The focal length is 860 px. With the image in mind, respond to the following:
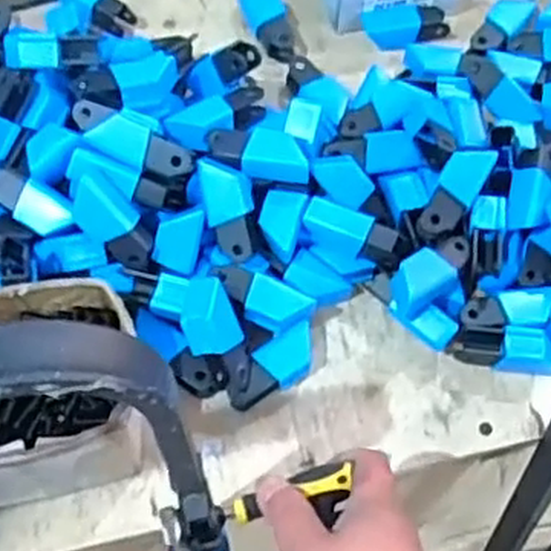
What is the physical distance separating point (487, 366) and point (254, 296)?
20.2 centimetres

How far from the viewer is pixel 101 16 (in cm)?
84.1

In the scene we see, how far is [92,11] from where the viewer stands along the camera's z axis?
32.85 inches

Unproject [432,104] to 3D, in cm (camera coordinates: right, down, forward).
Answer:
(14.1, -15.4, 77.1)

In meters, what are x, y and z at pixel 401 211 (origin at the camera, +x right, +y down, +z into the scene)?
(0.107, -0.054, 0.728)

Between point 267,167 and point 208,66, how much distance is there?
0.13m

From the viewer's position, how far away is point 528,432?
0.68 metres

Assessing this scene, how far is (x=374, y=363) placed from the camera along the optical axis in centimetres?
70.8

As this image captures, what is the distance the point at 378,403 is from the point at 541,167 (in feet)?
0.82

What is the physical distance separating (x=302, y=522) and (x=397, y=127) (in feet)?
1.31

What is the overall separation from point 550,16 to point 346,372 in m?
0.46

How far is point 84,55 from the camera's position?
75.9cm

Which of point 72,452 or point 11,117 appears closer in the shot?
point 72,452

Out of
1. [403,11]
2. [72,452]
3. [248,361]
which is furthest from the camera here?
[403,11]

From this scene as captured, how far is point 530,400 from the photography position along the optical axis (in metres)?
0.69

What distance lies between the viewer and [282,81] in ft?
2.73

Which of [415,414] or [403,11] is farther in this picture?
[403,11]

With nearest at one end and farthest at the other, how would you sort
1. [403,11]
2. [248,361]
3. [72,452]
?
[72,452], [248,361], [403,11]

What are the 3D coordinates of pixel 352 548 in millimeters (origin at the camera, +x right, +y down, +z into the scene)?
(40, 140, 442)

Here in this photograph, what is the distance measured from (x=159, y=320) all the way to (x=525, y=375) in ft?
0.99

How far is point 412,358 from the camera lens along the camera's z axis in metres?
0.71

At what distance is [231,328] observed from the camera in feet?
2.14

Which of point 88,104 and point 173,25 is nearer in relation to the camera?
point 88,104
